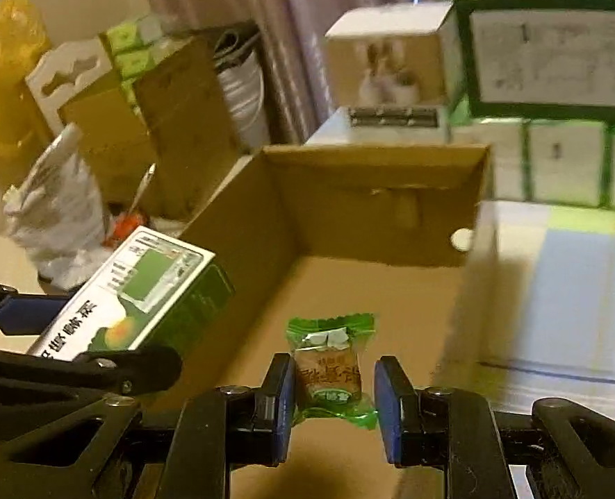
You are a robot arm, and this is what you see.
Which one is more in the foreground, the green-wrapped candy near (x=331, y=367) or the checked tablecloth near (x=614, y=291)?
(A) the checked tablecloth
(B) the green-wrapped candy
B
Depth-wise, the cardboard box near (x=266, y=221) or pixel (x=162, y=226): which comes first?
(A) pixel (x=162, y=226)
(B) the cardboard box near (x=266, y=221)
B
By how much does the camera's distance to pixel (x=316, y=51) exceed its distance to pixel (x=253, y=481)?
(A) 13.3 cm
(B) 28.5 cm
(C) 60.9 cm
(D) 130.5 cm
D
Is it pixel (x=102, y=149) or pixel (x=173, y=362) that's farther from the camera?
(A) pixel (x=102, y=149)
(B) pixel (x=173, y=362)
A
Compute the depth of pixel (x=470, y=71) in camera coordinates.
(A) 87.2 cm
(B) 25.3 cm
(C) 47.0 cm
C
